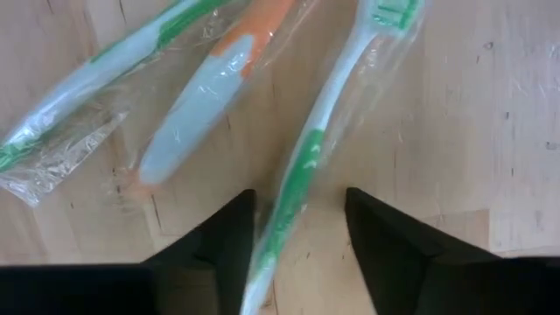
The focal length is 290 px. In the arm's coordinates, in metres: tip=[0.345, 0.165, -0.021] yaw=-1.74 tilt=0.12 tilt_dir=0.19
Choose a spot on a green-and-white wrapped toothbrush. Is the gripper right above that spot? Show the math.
Green-and-white wrapped toothbrush: pixel (308, 162)
Spot straight below the gripper: (305, 202)
Offset right in the picture ≈ -0.001 m
Offset up in the picture ≈ 0.021 m
Picture right, in the arm's axes = (cos(yaw), sin(yaw)) = (cos(-1.74), sin(-1.74)) = (-0.168, -0.986)
Picture up, in the arm's axes = (-sin(yaw), cos(yaw)) = (0.986, -0.168)
Move = offset right * picture right + offset up * picture up = -0.001 * (-0.168, -0.986) + 0.021 * (0.986, -0.168) = (0.021, -0.003) m
Goal = tip + move = (0.345, 0.165) + (0.021, -0.003) = (0.366, 0.162) m
Distance to move = sqrt(0.021^2 + (-0.003)^2) = 0.021 m
Lined up (within 0.02 m)? 0.021 >= 0.02, so no
